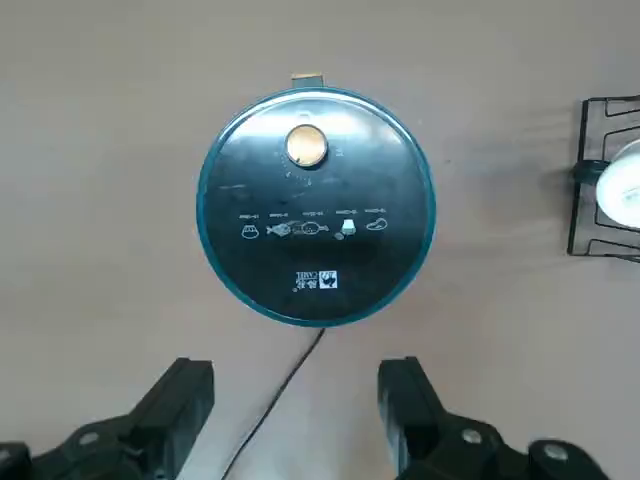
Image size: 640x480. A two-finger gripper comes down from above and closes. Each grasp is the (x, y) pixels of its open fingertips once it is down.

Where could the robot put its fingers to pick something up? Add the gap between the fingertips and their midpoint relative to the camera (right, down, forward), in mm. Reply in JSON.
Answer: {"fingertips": [[284, 172], [330, 122]], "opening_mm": 56, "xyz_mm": [-13, -81, 324]}

